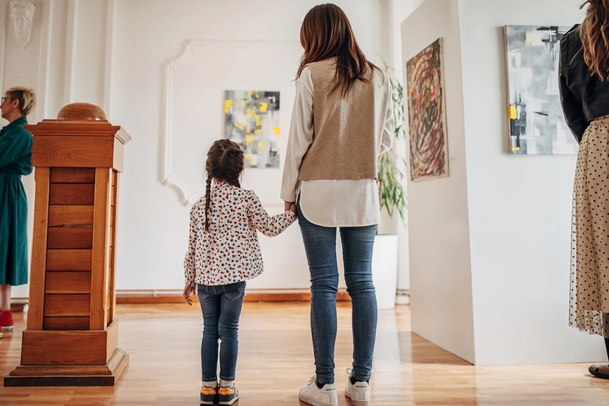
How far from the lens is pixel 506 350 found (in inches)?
80.0

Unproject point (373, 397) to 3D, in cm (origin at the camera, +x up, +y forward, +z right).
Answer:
(-68, 161, 24)

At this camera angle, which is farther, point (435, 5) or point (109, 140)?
point (435, 5)

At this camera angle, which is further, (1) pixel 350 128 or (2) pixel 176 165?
(2) pixel 176 165

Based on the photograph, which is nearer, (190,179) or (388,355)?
(388,355)

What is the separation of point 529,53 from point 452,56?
0.34 m

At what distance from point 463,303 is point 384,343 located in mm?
520

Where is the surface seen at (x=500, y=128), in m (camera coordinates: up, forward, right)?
(0.34, 2.11, 0.89)

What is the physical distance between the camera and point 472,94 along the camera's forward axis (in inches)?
83.0

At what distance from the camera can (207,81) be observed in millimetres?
3930

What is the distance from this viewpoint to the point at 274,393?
1.65 m

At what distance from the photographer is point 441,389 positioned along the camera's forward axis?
66.4 inches

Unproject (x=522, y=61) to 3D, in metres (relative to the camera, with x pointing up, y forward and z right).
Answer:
(0.64, 2.11, 1.00)

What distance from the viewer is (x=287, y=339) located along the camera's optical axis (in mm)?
2516

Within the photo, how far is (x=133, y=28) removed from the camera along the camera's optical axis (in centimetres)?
390

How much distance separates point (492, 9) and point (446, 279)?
1.29 meters

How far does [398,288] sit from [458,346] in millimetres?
1707

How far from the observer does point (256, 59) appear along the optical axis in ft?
13.0

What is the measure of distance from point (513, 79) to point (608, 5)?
27.4 inches

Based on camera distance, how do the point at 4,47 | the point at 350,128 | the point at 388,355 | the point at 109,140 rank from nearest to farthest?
the point at 350,128, the point at 109,140, the point at 388,355, the point at 4,47

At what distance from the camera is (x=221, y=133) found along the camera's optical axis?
3.90 m

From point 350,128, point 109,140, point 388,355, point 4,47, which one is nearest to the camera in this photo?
point 350,128

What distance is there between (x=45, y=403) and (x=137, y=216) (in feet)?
8.02
